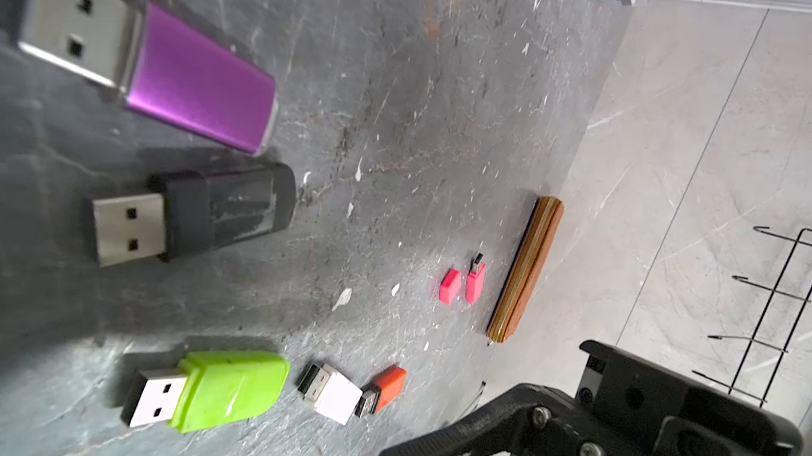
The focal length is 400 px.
Prompt: Does the glossy lime-green drive located at (233, 388) measure wider than 10 millimetres across?
Response: yes

